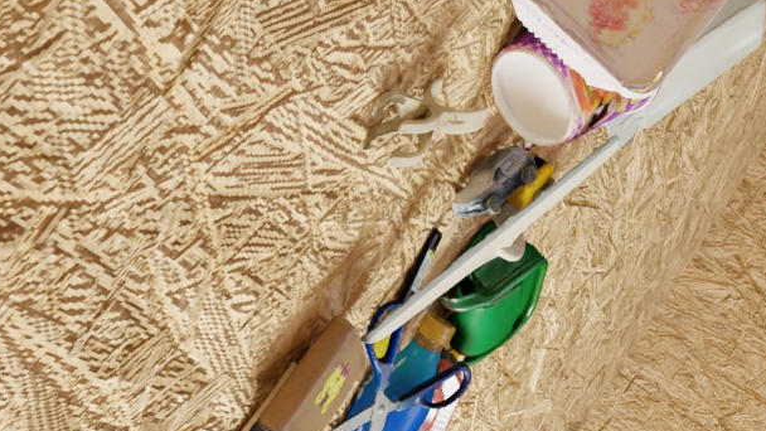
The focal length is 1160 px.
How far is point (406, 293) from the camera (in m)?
0.967
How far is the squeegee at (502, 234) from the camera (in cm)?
97.8
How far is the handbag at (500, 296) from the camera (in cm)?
111.7
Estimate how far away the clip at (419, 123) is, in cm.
75.1
